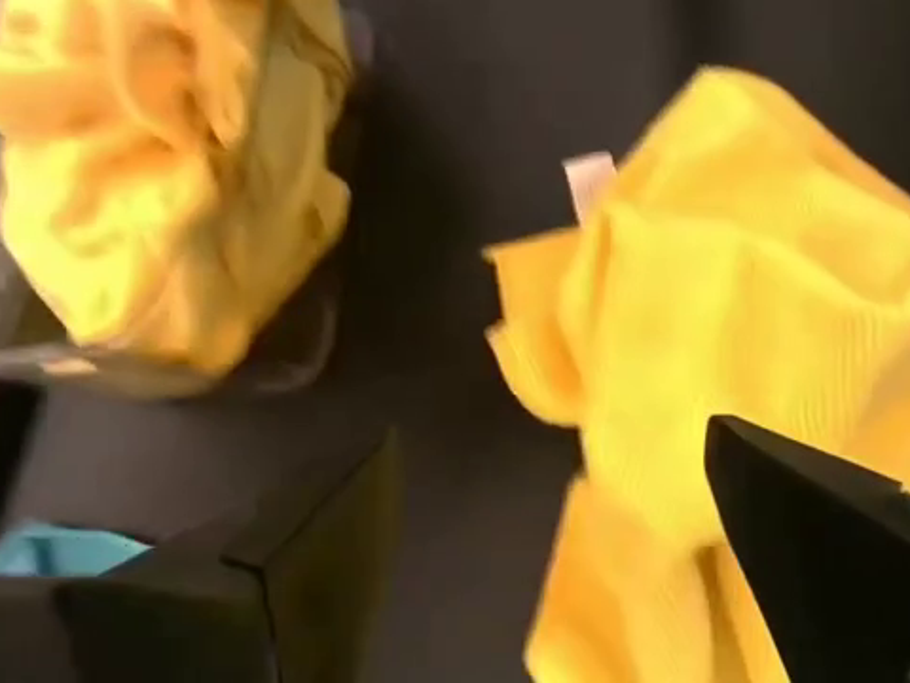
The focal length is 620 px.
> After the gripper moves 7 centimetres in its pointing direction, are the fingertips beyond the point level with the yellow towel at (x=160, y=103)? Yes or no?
no
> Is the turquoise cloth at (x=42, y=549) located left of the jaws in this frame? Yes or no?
yes
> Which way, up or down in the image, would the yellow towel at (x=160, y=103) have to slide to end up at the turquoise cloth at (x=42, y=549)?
down
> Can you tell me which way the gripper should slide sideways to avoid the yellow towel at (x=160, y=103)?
right
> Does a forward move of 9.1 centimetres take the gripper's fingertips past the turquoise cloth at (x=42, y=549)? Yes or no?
no
